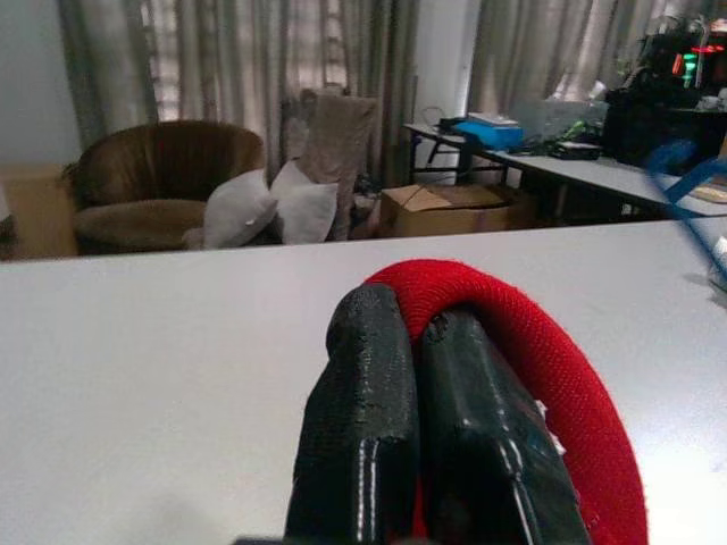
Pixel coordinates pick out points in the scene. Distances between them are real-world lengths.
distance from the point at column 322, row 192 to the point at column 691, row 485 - 114 centimeters
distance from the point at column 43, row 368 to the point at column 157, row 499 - 19 centimeters
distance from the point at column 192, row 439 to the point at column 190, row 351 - 11 centimeters
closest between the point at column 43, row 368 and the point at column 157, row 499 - the point at column 157, row 499
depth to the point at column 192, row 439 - 31 centimeters
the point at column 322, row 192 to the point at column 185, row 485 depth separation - 104 centimeters
